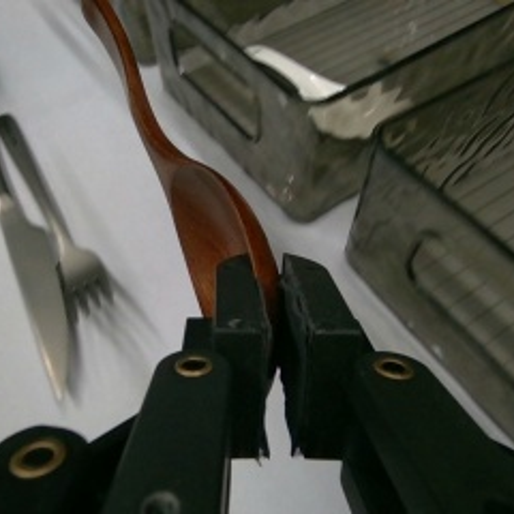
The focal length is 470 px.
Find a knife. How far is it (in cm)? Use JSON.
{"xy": [26, 238], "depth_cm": 24.4}
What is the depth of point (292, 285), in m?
0.092
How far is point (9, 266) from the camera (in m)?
0.241
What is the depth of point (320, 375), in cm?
7.3
